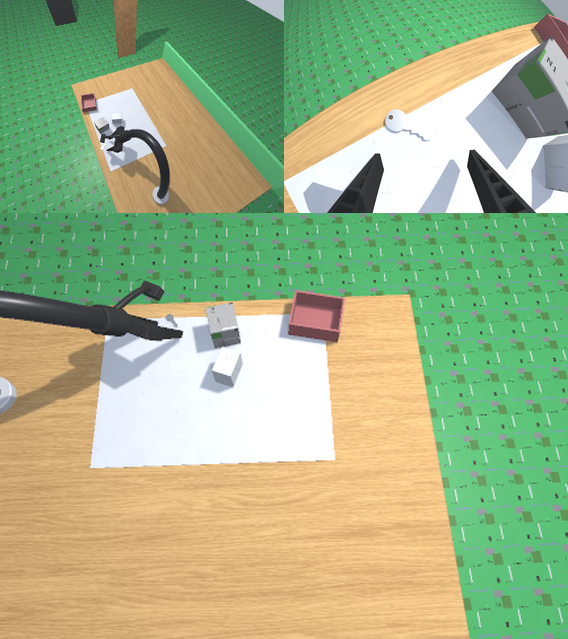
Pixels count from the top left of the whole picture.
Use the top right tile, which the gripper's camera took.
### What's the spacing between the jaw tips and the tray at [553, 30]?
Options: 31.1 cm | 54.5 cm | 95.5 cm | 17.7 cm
31.1 cm

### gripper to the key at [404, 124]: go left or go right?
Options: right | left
left

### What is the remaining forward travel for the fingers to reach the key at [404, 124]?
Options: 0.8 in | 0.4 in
0.8 in

